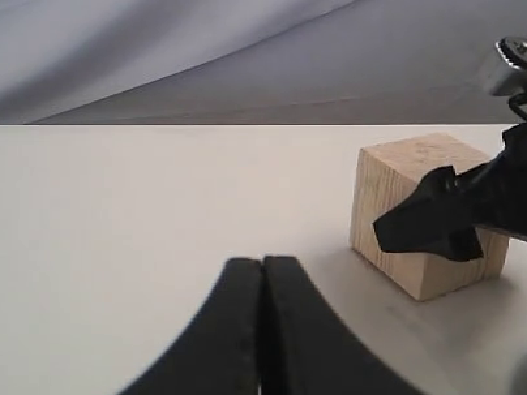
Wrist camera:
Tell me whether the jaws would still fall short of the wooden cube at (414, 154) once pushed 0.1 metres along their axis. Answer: yes
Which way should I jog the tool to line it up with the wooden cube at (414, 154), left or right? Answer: The wooden cube at (414, 154)? right.
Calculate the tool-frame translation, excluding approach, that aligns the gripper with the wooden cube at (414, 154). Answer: Shift 0.105 metres to the right and 0.078 metres down.
